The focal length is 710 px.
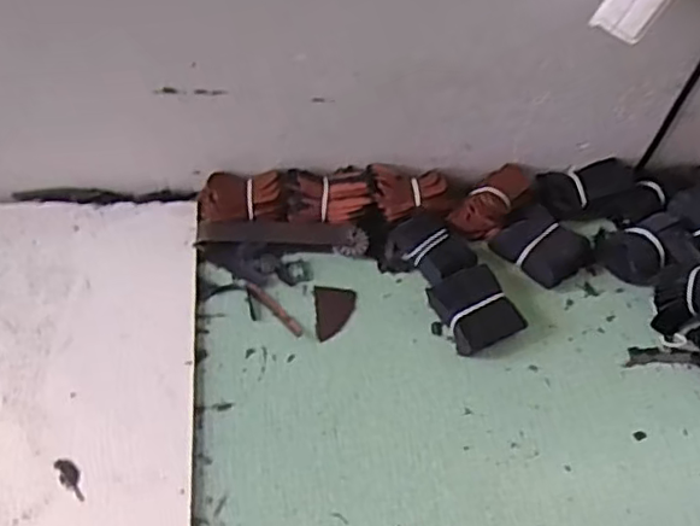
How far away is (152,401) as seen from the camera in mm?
561

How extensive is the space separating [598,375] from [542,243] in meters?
0.128

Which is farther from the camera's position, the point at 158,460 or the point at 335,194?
the point at 335,194

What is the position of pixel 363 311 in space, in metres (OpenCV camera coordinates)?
(0.012, 0.043, 0.622)

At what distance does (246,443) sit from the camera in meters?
0.554

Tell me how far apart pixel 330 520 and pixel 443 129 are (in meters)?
0.342

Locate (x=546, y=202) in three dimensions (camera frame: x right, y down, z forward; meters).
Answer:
(0.187, -0.058, 0.670)

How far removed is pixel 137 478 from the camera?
52.9 cm

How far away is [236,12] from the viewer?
0.527m

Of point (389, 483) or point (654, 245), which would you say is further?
point (654, 245)

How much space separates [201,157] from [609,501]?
0.446m

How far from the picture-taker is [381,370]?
23.34 inches

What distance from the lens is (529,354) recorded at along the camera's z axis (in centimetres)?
61.0

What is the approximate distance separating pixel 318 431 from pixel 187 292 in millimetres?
168

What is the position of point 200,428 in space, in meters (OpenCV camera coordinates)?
(-0.117, 0.130, 0.555)

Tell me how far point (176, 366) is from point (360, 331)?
0.515 ft

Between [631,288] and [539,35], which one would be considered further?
[631,288]

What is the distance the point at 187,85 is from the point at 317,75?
103 millimetres

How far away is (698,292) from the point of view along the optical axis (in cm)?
60.5

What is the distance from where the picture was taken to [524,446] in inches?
22.38

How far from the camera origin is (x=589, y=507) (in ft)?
1.797
